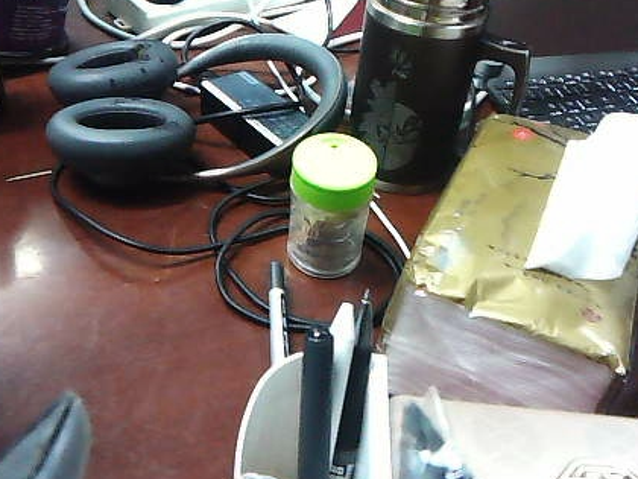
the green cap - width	4.8 centimeters
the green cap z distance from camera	40.4 centimeters
